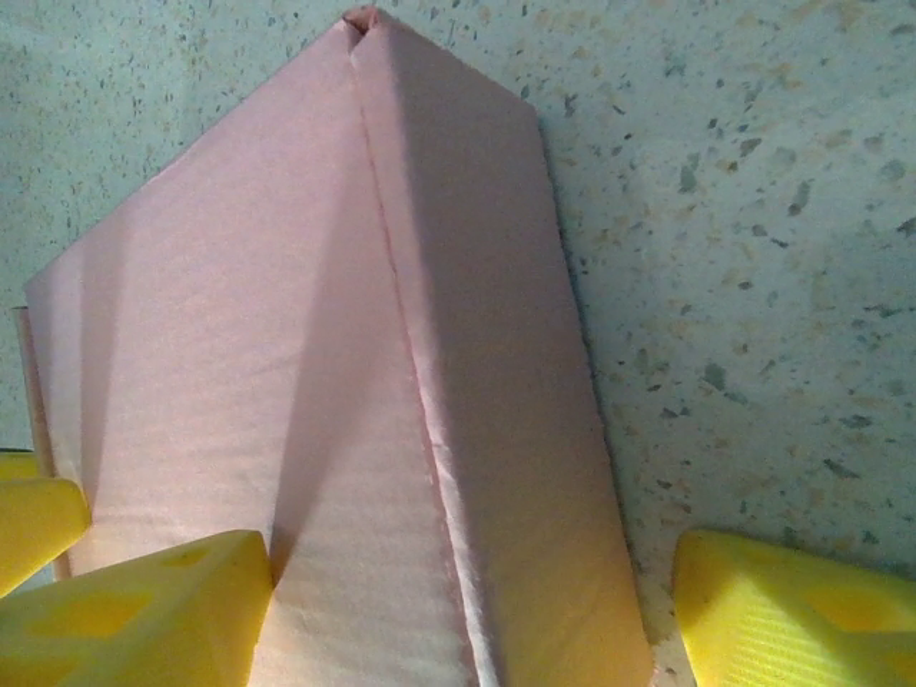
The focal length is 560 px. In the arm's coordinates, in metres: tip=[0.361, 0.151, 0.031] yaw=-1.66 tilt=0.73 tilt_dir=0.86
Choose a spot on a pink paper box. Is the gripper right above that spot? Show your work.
Pink paper box: pixel (312, 344)
Spot straight below the gripper: (468, 557)
Gap right in the picture ≈ -0.012 m
Gap up in the picture ≈ 0.036 m
Picture right, in the arm's axes = (cos(yaw), sin(yaw)) = (cos(-1.66), sin(-1.66)) = (-0.089, -0.996)
Picture up, in the arm's axes = (-sin(yaw), cos(yaw)) = (0.996, -0.089)
Move = gap right × picture right + gap up × picture up = -0.012 × (-0.089, -0.996) + 0.036 × (0.996, -0.089) = (0.037, 0.009) m
Goal = tip + move = (0.361, 0.151) + (0.037, 0.009) = (0.398, 0.160) m
Distance to move = √(0.037² + 0.009²) = 0.038 m
Lined up (within 0.02 m)? 0.038 ≥ 0.02, so no
